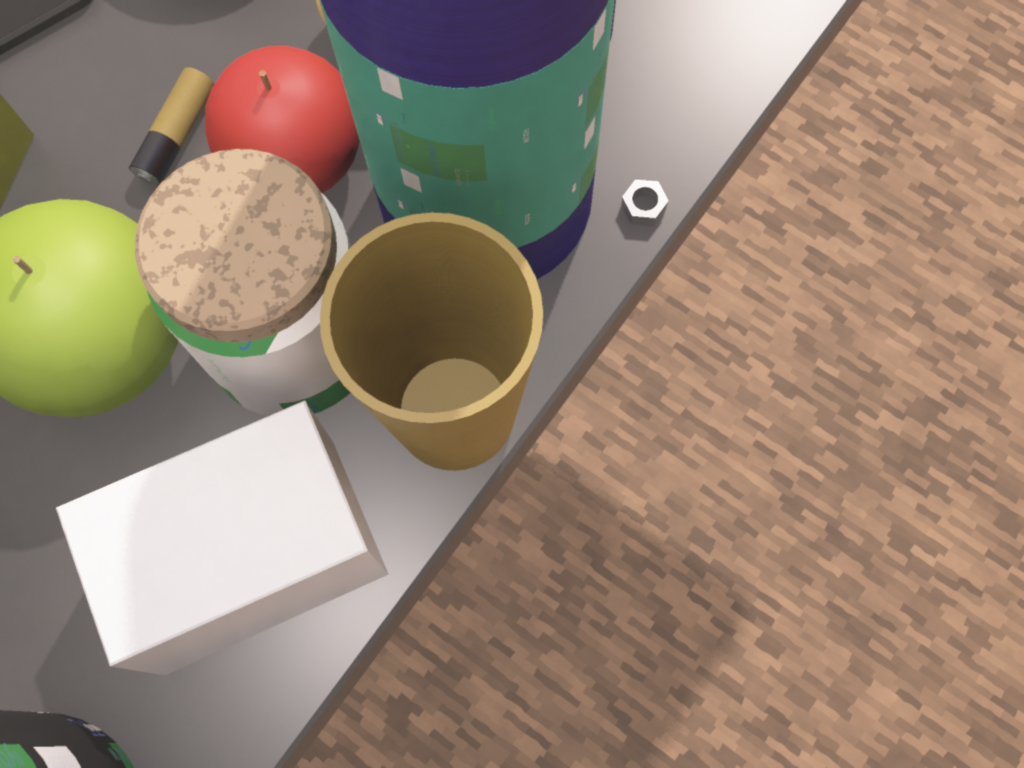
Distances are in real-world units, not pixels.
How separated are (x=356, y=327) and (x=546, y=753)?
88.5 cm

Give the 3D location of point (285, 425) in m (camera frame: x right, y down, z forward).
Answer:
(-0.077, 0.014, 0.395)

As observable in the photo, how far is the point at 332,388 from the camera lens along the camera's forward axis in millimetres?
437

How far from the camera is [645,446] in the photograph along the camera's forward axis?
126.2cm

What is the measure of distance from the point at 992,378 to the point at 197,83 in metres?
1.034

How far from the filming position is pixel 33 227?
405 millimetres

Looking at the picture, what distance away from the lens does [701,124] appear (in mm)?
492

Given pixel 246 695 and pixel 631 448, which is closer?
pixel 246 695

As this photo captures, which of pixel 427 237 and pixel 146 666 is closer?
pixel 427 237

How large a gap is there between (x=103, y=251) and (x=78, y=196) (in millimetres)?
96

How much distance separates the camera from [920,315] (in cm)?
129.9

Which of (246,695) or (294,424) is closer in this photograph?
(294,424)

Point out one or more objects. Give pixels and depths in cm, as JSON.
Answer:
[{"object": "jar", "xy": [245, 275], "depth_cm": 36.6}, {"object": "cup", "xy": [435, 334], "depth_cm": 43.7}]

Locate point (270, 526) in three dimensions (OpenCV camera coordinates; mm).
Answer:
(-80, 47, 385)

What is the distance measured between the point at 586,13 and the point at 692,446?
0.975 m

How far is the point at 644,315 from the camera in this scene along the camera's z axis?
1305mm

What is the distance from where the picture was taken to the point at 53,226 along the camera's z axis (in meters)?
0.406

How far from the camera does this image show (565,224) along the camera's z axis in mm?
441
